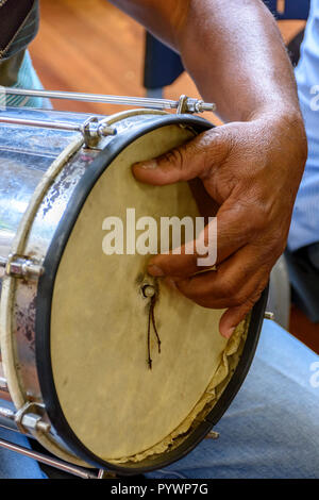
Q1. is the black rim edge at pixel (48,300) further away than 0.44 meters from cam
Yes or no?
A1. Yes

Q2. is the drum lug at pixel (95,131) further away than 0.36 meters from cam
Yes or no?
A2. Yes

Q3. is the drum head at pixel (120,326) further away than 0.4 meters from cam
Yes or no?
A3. Yes

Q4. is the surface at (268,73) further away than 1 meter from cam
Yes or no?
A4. No

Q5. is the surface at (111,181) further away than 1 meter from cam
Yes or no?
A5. No

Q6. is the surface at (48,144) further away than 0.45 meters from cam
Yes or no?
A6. Yes

